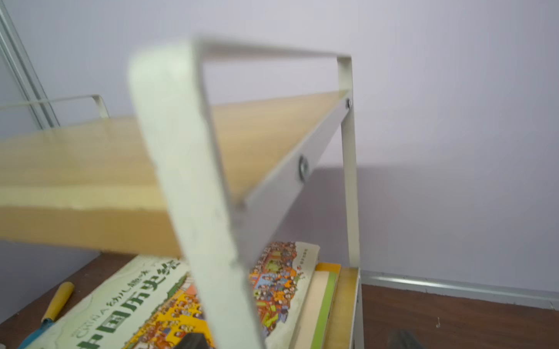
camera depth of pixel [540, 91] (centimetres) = 32.8
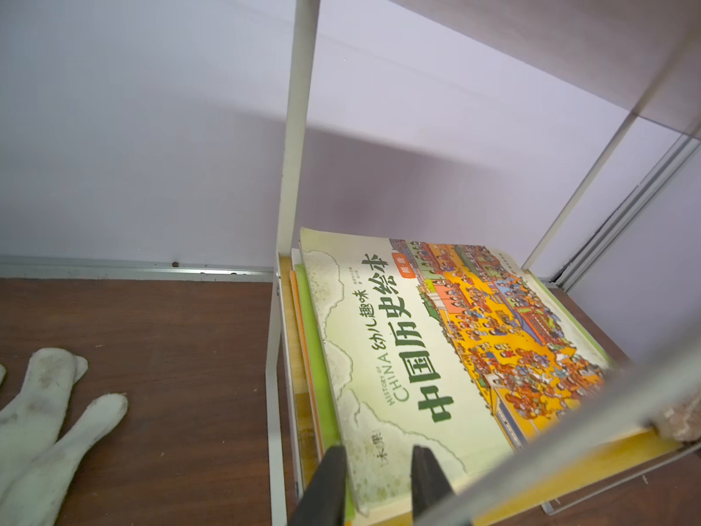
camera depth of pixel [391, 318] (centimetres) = 20.3
